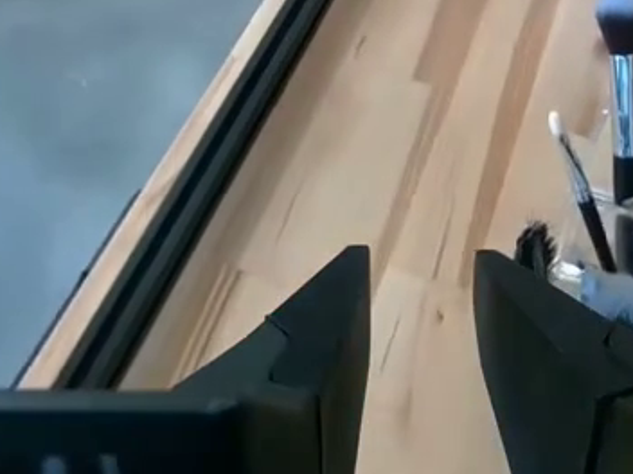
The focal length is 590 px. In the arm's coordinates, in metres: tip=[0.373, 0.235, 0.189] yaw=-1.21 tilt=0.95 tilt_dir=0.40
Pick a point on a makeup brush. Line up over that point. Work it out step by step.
Makeup brush: at (624, 2)
Going straight down, the gripper lands at: (425, 448)
Error right in the picture ~ 0.081 m
Error up in the picture ~ 0.134 m
Picture right, in the arm's axes = (cos(yaw), sin(yaw)) = (cos(-1.21), sin(-1.21)) = (0.353, -0.936)
Picture up, in the arm's axes = (-sin(yaw), cos(yaw)) = (0.936, 0.353)
Move = error right * picture right + error up * picture up = 0.081 * (0.353, -0.936) + 0.134 * (0.936, 0.353) = (0.154, -0.029) m
New position = tip + move = (0.373, 0.235) + (0.154, -0.029) = (0.527, 0.206) m
Length of the move = sqrt(0.154**2 + (-0.029)**2) = 0.157 m
Lined up already (within 0.02 m)? 0.157 >= 0.02, so no
